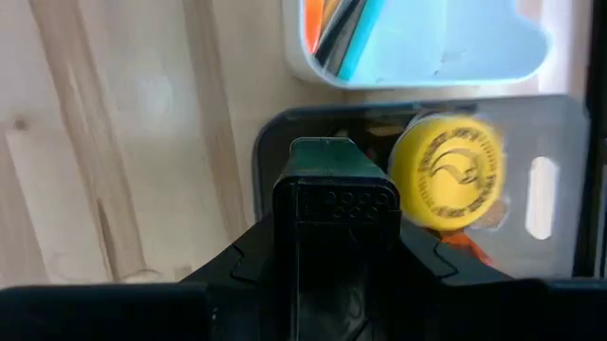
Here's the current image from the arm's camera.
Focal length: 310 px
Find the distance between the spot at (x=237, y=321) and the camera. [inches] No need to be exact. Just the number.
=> 2
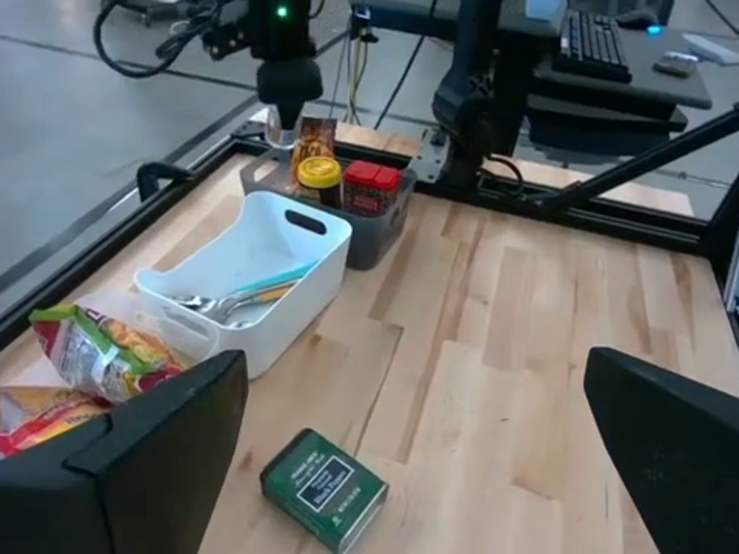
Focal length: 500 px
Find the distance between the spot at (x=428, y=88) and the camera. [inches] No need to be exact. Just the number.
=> 122
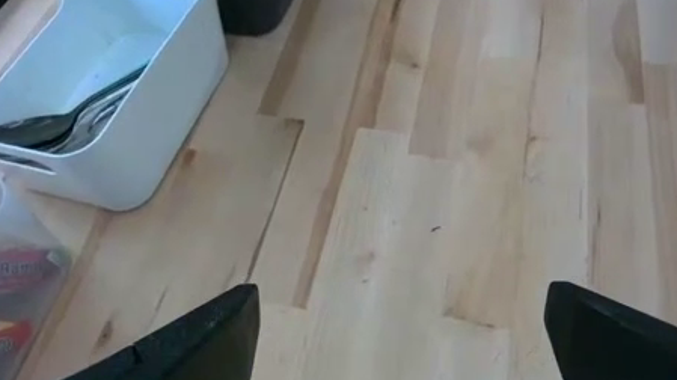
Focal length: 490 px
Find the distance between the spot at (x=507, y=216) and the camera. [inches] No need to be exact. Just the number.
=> 13
